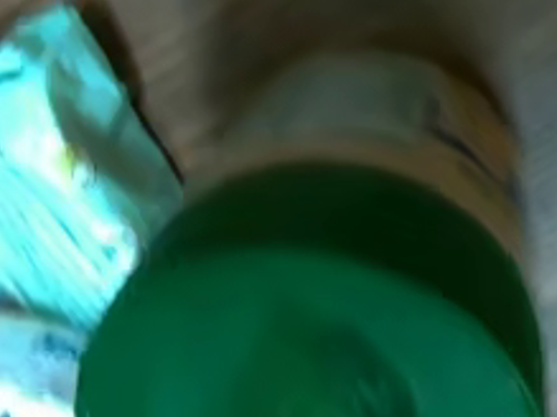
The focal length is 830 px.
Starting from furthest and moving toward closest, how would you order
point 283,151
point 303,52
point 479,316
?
point 303,52 > point 283,151 > point 479,316

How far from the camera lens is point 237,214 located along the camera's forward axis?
0.109 meters

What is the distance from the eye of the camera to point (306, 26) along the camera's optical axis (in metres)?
0.173

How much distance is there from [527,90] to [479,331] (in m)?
0.085

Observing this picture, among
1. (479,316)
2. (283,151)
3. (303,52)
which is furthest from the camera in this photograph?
(303,52)

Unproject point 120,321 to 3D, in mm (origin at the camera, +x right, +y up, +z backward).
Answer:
(-20, -15, -110)

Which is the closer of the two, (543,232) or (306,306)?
(306,306)

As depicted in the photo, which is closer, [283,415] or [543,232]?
[283,415]

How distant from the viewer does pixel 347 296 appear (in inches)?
3.93

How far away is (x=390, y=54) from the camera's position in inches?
6.72

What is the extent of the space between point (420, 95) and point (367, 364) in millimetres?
63

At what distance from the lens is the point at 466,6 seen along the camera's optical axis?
6.42 inches

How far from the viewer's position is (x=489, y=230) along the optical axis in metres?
0.117

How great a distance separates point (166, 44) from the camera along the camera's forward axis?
18.2cm

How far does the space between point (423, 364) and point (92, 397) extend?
0.047 metres

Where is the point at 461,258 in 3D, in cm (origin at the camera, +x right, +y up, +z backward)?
(2.4, -0.6, -10.5)

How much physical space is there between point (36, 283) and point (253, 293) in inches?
3.84

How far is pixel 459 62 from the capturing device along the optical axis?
0.552 feet

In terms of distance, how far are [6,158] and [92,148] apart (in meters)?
0.017

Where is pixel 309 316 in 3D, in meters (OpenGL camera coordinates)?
(0.004, -0.013, -0.102)

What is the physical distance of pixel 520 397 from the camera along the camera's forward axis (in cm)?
9.9
